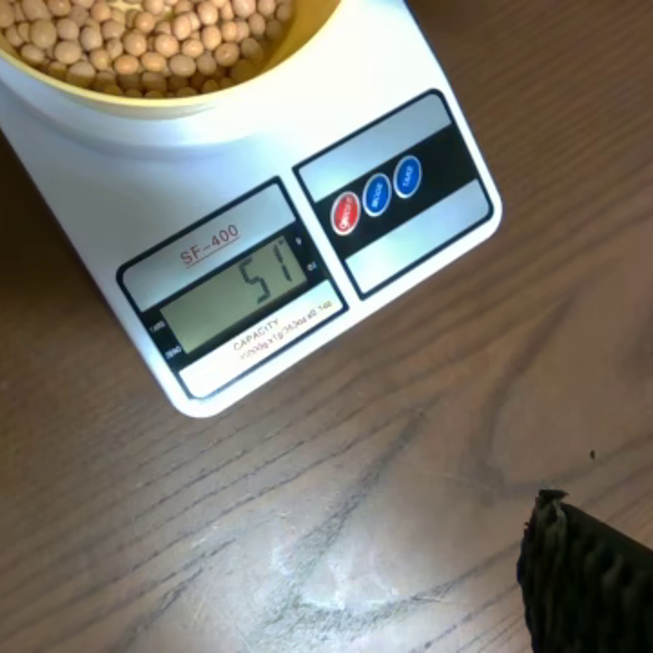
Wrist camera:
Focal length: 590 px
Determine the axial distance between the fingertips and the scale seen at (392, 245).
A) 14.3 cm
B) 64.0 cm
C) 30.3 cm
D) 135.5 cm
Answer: A) 14.3 cm
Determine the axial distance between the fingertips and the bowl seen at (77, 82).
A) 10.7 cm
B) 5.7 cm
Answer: A) 10.7 cm
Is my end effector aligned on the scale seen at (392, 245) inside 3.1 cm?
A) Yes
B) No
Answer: B) No
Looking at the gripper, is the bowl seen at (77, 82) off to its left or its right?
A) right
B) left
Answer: B) left
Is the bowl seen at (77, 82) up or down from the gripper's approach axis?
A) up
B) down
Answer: A) up
